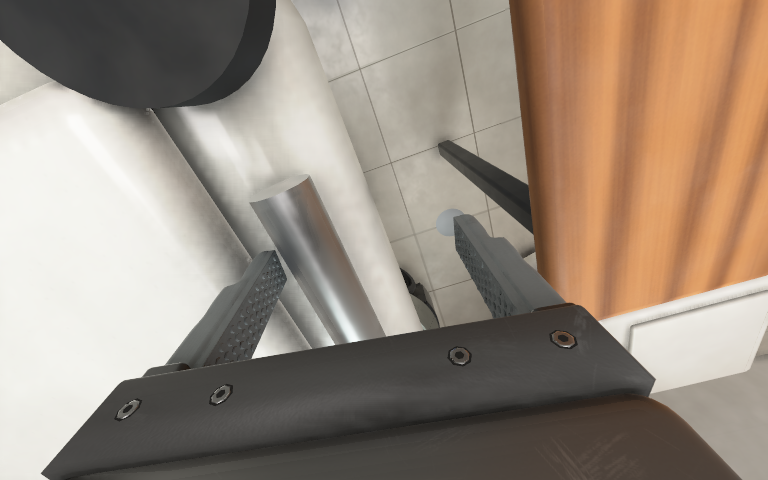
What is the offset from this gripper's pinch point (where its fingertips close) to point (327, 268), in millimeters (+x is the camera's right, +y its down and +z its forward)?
(-20, 10, -7)

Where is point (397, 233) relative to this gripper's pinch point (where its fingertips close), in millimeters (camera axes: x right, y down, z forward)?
(63, -31, 967)

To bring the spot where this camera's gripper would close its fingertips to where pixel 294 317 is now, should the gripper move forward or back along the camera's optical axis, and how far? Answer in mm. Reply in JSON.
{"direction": "forward", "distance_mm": 45}

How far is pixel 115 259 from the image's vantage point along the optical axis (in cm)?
13.1

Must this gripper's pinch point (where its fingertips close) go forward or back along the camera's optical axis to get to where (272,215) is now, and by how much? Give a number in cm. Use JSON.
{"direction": "back", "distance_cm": 2.4}

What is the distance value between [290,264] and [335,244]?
0.025m

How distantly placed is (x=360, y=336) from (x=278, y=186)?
3.80 inches

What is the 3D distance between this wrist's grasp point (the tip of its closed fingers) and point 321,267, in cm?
2.6

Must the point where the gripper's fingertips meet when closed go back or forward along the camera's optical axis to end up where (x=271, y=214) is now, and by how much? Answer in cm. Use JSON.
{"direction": "back", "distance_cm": 2.4}

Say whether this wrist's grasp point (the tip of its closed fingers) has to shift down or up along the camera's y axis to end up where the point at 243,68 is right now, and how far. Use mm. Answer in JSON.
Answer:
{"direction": "up", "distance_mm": 77}

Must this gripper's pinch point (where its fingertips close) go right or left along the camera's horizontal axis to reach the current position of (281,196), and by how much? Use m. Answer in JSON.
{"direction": "left", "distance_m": 0.036}

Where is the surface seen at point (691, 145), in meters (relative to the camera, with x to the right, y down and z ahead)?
(0.224, -0.069, 0.204)

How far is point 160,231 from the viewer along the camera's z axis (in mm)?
128

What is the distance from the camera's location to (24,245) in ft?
0.414

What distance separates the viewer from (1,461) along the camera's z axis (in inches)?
7.95

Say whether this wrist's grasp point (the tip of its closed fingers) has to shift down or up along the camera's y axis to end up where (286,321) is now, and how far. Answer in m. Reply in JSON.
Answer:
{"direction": "down", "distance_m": 0.047}

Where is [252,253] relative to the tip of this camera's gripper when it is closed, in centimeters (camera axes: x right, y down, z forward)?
(-7.2, 0.3, 2.0)

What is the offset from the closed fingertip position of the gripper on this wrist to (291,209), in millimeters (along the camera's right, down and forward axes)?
(-33, -19, -24)

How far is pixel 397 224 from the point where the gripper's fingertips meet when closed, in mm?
953
